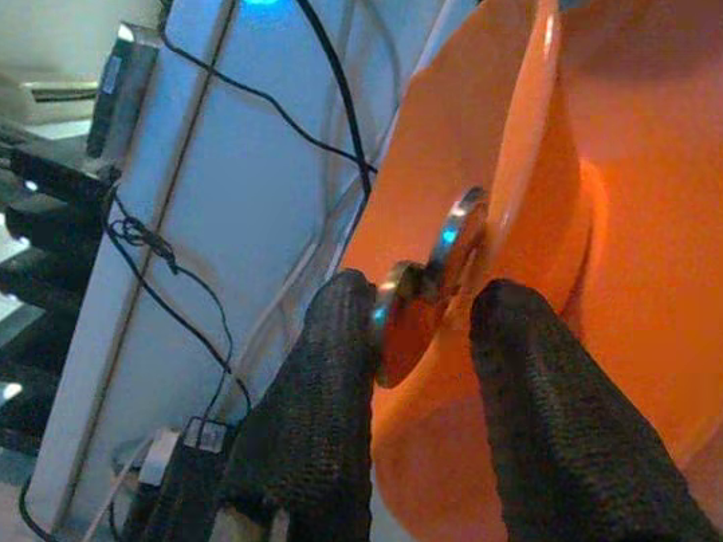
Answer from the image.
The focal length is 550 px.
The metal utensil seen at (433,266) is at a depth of 0.10 m.
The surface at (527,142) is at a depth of 0.10 m.
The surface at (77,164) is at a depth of 0.51 m.
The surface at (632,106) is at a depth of 0.18 m.
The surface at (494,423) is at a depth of 0.08 m.
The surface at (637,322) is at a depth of 0.14 m.
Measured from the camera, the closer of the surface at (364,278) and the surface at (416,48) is the surface at (364,278).
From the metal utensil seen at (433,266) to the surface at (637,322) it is 0.08 m.
